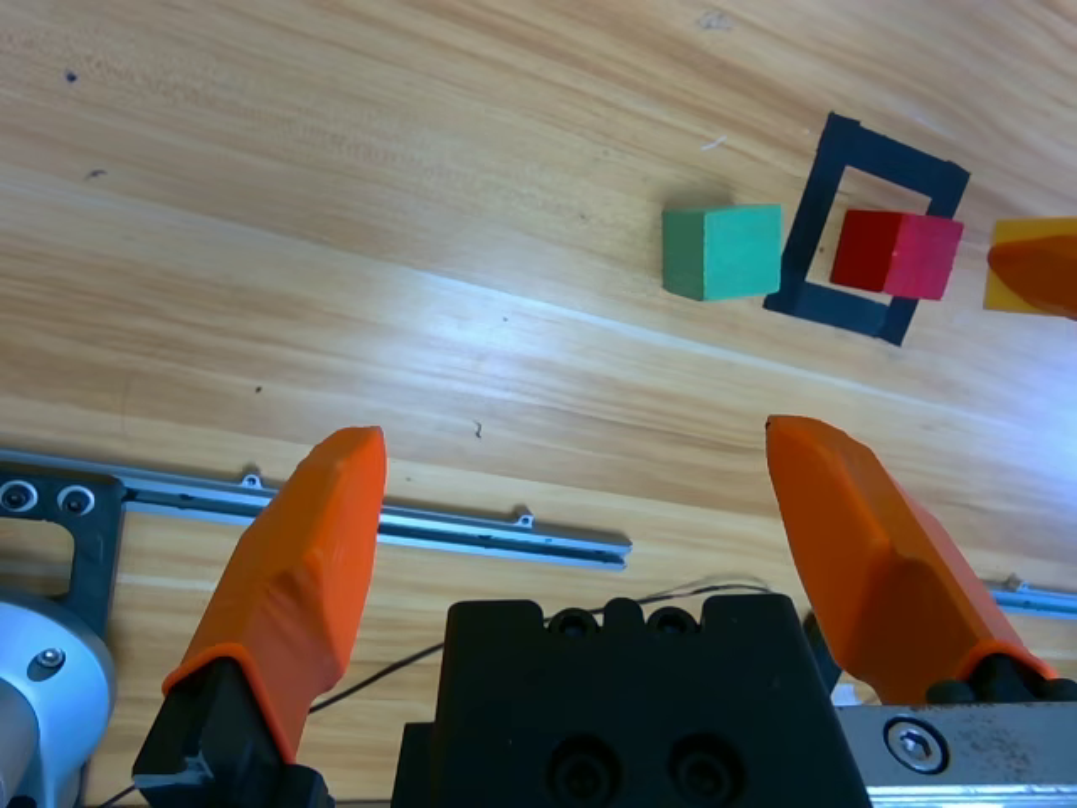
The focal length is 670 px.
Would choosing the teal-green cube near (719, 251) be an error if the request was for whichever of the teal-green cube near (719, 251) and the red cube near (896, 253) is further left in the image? No.
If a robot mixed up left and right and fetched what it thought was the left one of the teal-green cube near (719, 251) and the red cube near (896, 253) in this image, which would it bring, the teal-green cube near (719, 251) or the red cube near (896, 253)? The red cube.
